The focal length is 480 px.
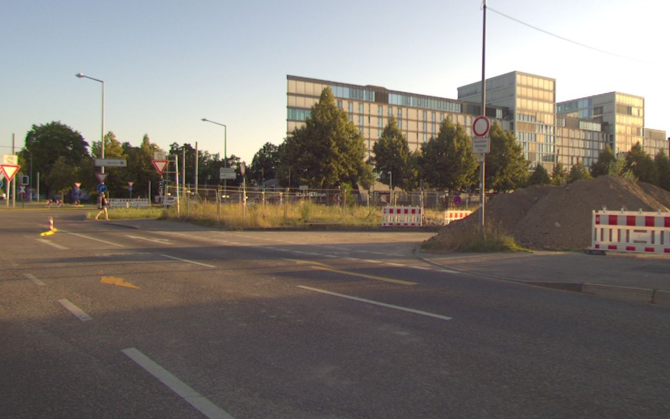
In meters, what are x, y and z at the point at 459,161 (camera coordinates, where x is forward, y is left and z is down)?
(65.57, -17.27, -6.50)

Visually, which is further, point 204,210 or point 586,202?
point 204,210

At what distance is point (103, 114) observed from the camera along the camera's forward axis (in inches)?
1424

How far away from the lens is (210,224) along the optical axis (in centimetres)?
2377

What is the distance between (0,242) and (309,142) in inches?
1616

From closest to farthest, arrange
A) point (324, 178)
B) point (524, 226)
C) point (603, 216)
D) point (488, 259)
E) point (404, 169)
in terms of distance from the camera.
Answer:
point (488, 259) → point (603, 216) → point (524, 226) → point (324, 178) → point (404, 169)

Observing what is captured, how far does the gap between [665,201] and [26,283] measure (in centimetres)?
1917

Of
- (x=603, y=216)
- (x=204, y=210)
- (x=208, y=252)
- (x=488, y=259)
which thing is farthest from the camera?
(x=204, y=210)

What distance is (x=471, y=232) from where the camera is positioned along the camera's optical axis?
15840mm

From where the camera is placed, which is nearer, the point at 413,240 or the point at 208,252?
the point at 208,252

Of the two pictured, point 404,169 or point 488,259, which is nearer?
point 488,259

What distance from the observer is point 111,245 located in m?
15.5

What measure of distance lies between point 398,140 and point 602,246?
53.2 metres

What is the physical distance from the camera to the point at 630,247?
1133cm

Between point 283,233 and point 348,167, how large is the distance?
36162 millimetres

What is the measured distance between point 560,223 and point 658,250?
12.4ft

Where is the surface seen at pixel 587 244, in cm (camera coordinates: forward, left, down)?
(1362, -739, 99)

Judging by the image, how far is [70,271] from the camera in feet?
32.1

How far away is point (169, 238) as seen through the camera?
61.4 feet

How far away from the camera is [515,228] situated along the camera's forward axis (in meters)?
15.6

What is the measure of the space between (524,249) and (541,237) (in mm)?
2413

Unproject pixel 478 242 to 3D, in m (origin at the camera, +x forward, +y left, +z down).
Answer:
(12.99, -3.95, 0.88)

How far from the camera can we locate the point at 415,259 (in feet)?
39.6
